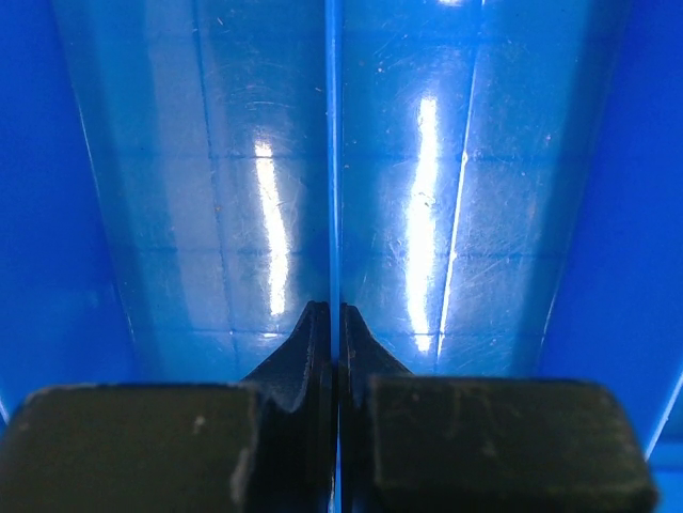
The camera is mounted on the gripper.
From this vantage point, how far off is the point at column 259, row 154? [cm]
15.8 cm.
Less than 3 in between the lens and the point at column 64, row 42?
No.
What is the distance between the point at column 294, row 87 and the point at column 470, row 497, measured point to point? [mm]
144 mm.
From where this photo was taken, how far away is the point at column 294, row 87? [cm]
14.8 cm.
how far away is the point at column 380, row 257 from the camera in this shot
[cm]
17.5 cm.
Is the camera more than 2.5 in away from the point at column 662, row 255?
Yes.
